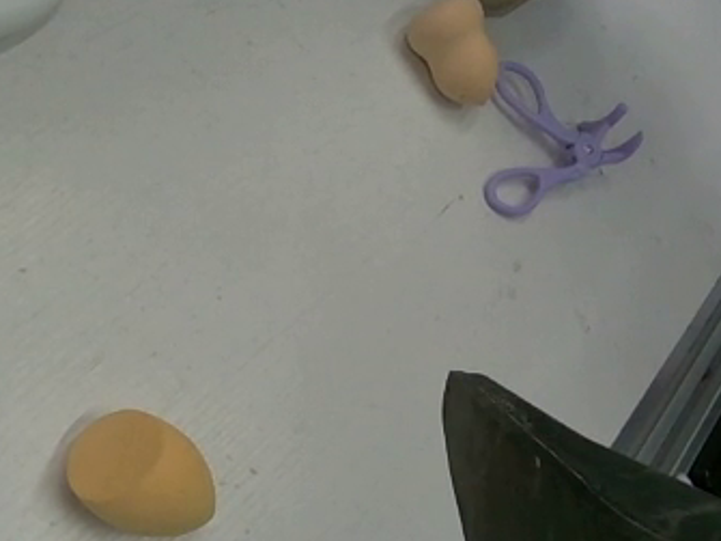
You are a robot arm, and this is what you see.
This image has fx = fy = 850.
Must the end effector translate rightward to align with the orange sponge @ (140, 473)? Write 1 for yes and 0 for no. 0
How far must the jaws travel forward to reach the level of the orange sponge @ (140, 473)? approx. 51 millimeters
